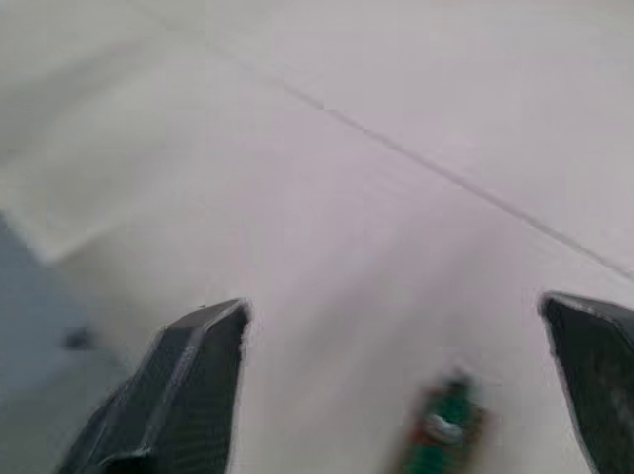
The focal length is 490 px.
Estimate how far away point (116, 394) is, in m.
0.07
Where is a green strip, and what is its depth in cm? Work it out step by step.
Location: (438, 458)
Opposite edges: (411, 429), (471, 456)
Apparent span = √((471 − 411)² + (456 − 429)²) = 66 px
True span ≈ 2.1 cm
Depth = focal length × true span / apparent span = 490 × 2.1 / 66 = 15.6 cm
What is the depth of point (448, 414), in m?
0.16
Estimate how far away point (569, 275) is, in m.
0.21
